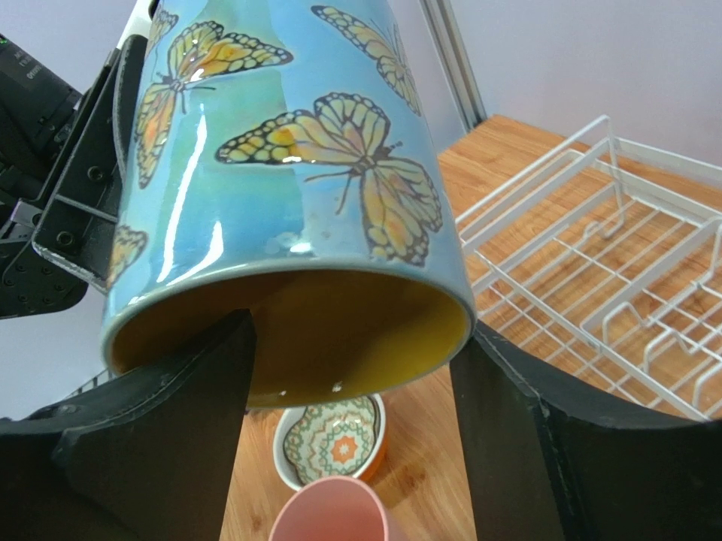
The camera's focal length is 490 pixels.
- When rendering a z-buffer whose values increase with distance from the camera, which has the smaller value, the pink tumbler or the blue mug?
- The blue mug
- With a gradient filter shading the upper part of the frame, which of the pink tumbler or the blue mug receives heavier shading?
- The blue mug
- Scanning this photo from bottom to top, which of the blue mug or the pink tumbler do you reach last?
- The blue mug
